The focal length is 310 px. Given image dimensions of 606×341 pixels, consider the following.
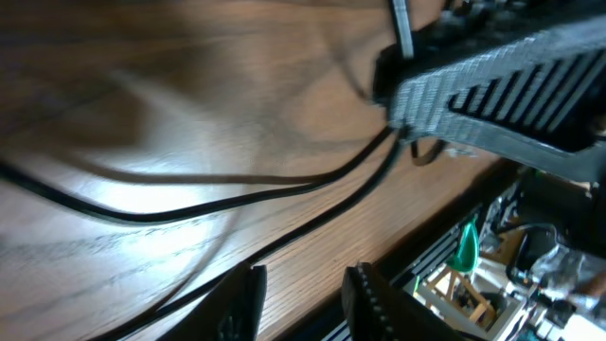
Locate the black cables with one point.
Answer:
(237,201)

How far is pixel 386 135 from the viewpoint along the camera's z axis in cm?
20.6

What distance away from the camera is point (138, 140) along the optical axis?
0.352 ft

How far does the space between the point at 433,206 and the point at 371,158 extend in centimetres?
14.3

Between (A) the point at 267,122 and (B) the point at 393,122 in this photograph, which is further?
(A) the point at 267,122

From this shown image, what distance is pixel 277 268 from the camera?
0.189m

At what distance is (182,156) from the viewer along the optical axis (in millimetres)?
120

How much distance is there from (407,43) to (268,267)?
0.146m

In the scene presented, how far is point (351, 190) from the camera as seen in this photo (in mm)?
206

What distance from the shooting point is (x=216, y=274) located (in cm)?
15.7

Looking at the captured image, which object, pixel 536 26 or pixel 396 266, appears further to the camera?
pixel 396 266

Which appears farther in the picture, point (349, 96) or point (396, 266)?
point (396, 266)

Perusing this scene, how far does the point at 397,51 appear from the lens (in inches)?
3.14

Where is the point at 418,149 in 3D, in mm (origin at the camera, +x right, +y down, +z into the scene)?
(88, -17, 241)

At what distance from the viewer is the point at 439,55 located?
0.245 feet

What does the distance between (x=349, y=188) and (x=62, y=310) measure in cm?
15.5

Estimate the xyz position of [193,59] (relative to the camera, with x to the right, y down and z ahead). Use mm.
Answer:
(-39, -39, 108)

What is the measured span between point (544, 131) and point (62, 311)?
17.8 cm
